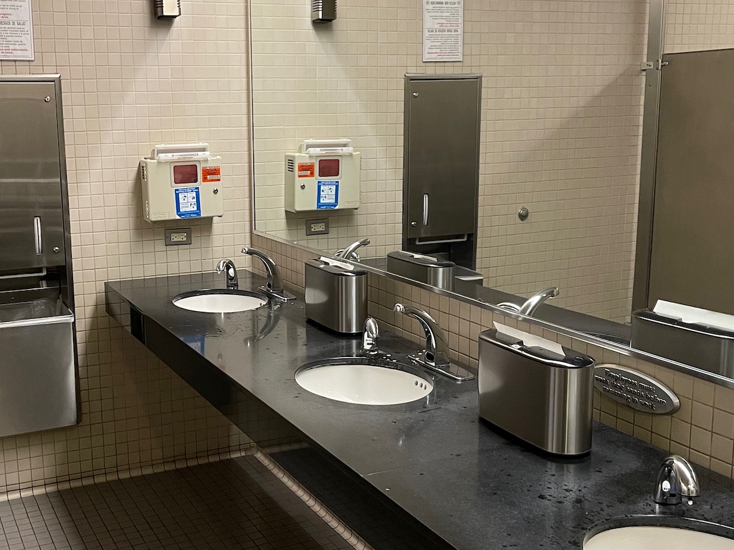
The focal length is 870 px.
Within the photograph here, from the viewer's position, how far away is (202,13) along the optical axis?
332 centimetres

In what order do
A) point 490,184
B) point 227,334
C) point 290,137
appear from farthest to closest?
point 290,137, point 227,334, point 490,184

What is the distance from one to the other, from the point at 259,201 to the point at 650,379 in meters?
2.06

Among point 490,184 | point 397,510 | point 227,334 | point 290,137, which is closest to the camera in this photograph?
point 397,510

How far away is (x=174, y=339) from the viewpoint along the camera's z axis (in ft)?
8.57

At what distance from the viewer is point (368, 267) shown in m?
2.83

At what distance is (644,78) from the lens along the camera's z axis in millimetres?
1731

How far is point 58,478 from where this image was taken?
336 centimetres

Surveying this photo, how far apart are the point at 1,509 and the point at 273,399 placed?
170 cm

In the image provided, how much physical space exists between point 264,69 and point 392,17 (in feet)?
2.99

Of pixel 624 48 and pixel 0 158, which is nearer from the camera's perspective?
pixel 624 48

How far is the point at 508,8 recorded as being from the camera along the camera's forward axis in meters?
2.06

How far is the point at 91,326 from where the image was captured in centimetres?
333

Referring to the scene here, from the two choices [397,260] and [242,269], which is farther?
[242,269]

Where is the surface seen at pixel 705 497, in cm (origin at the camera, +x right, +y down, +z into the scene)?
(59, 39, 157)

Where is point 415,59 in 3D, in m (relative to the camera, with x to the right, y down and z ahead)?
(0.14, -0.61, 2.48)

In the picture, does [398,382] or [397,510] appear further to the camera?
[398,382]

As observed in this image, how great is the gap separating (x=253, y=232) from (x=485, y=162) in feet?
5.18

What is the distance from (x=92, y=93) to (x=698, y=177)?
7.44 ft

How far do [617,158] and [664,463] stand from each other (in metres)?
0.61

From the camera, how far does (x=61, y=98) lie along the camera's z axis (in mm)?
3086

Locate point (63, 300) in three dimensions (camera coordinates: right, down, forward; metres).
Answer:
(-1.17, 0.10, 3.25)

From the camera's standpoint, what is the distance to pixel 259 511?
3203mm
